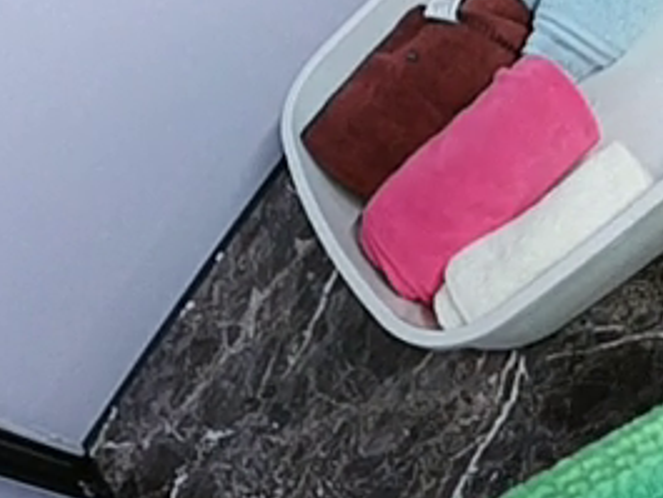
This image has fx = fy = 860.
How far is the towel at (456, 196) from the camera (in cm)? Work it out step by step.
True size ~ 15.3 cm
Edge pixels: (382, 266), (575, 85)
Apparent size = sqrt((575 - 382)**2 + (266 - 85)**2) = 265 px
Depth = focal length * true size / apparent size = 860 * 15.3 / 265 = 49.7 cm
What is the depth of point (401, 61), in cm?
54.3
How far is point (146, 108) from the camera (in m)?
0.622
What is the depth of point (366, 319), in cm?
57.5
